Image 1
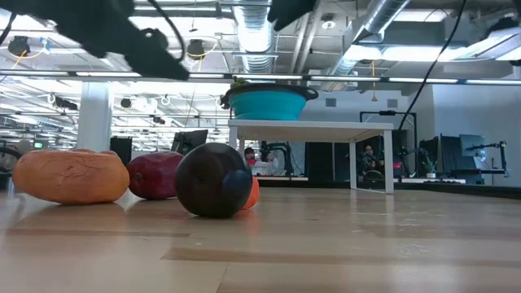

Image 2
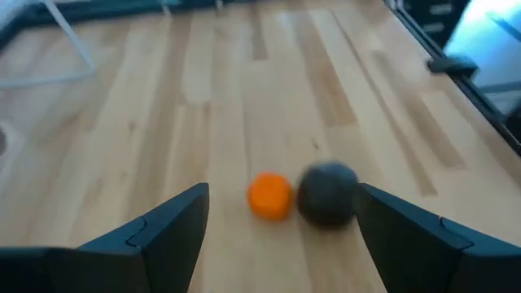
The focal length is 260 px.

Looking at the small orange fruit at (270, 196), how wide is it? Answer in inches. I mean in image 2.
roughly 1.6 inches
